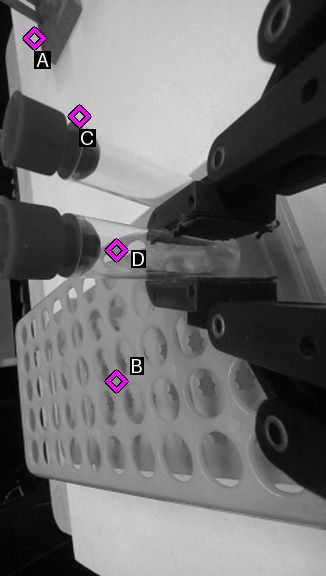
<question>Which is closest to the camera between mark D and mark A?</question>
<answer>mark D</answer>
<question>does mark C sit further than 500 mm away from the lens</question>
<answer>No.</answer>
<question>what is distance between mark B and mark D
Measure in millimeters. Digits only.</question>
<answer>101</answer>
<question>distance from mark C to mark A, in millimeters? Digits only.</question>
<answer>212</answer>
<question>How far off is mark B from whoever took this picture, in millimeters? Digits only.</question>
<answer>152</answer>
